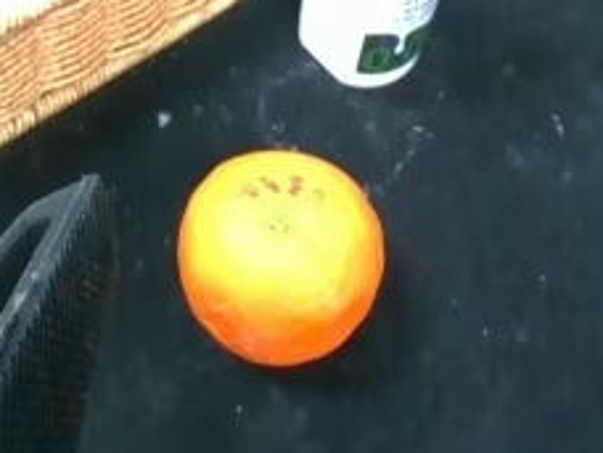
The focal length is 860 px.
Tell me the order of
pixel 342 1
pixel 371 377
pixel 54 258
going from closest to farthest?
pixel 54 258
pixel 371 377
pixel 342 1

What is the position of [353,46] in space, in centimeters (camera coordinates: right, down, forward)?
(2.3, -7.7, 36.4)

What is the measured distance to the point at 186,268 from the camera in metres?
0.288

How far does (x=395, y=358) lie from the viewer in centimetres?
33.2

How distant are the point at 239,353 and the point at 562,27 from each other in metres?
0.238

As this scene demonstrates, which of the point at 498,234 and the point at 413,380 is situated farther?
the point at 498,234

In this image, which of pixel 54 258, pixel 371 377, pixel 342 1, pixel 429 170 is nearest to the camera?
pixel 54 258

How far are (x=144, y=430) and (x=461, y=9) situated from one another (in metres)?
0.249

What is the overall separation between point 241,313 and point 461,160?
0.146m

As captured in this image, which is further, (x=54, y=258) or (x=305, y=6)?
(x=305, y=6)

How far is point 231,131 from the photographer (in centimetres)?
37.3

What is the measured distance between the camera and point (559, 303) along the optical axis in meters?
0.349

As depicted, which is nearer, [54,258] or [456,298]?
[54,258]

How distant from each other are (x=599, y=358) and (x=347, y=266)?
12.7 cm

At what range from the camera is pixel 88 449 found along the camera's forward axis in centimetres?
30.7

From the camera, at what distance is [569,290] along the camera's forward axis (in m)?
0.352

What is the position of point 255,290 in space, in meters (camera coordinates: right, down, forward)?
(-0.014, 0.020, 0.274)

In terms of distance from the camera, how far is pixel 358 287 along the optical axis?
0.936 ft

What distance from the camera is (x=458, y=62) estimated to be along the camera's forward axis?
0.402 metres

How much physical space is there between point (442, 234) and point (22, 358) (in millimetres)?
281

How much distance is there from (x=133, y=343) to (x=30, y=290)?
0.233m

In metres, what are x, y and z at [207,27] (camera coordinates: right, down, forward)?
(-0.042, -0.091, 0.397)

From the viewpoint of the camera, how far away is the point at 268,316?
0.277 meters
